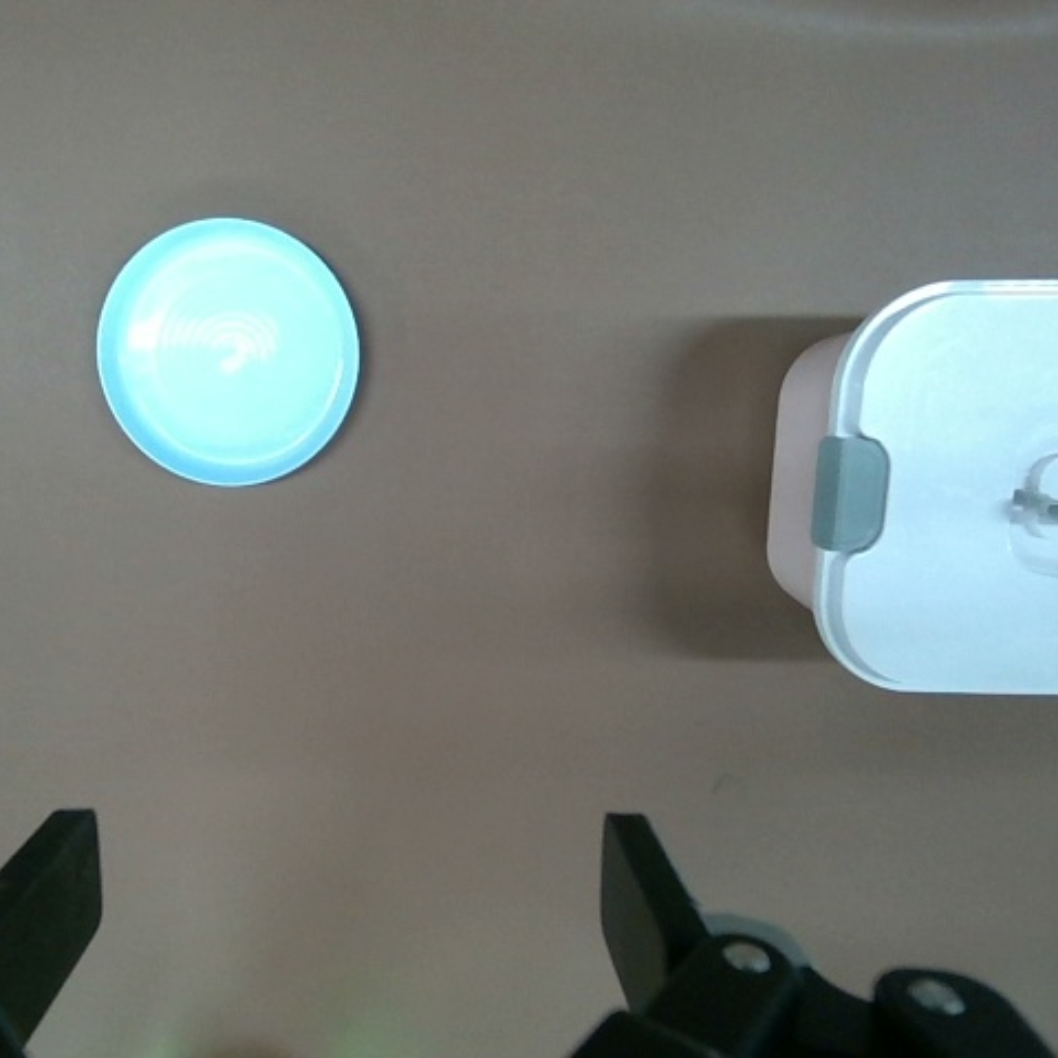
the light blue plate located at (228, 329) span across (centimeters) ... 18.4
